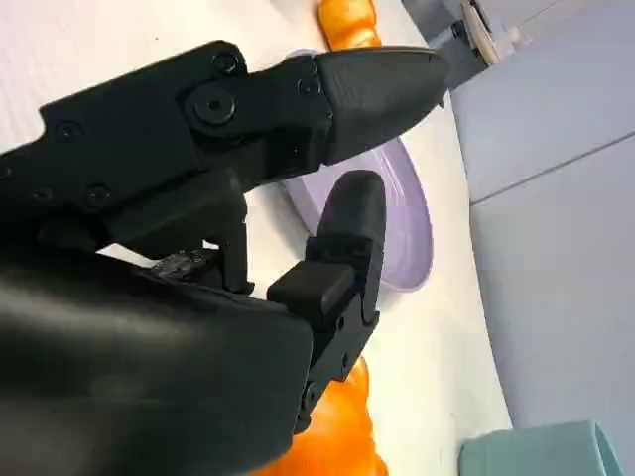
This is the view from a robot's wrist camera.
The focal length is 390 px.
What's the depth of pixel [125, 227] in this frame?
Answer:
The camera's distance to pixel [125, 227] comes out to 6.7 cm.
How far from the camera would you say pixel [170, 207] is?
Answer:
Pixel [170, 207] has a depth from the camera of 6.8 cm.
